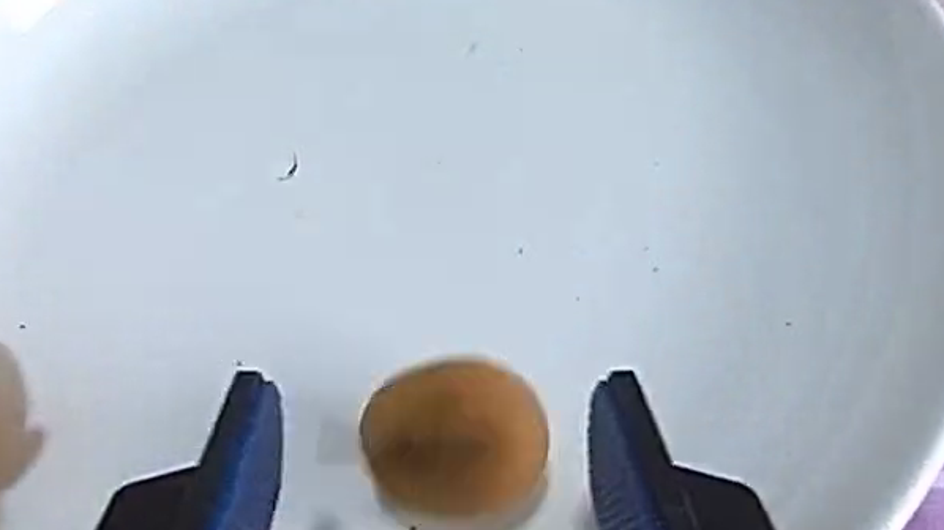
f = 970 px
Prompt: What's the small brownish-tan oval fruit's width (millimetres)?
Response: 31 mm

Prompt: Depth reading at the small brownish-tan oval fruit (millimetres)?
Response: 147 mm

